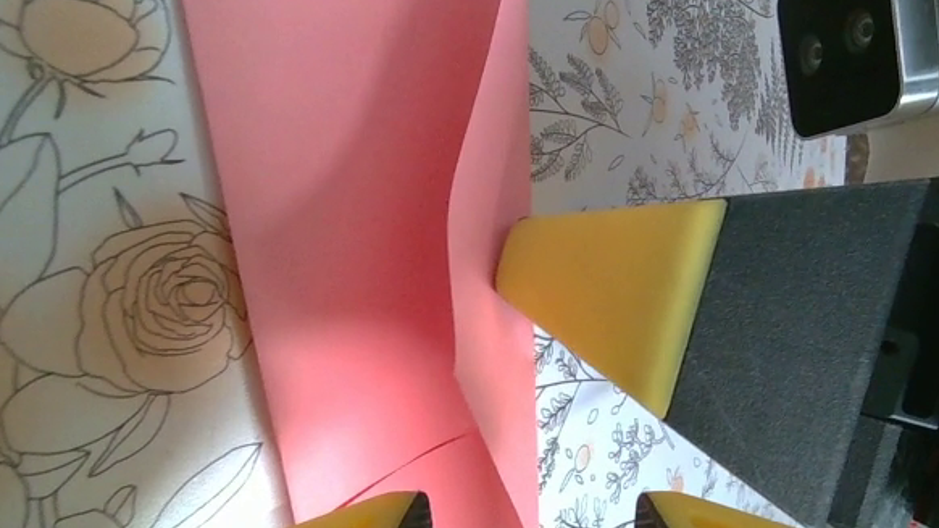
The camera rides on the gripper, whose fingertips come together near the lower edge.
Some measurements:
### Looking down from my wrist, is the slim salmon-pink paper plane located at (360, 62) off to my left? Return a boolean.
True

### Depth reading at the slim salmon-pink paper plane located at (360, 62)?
~11.7 cm.

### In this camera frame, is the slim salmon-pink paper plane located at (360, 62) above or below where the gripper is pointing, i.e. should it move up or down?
Up.

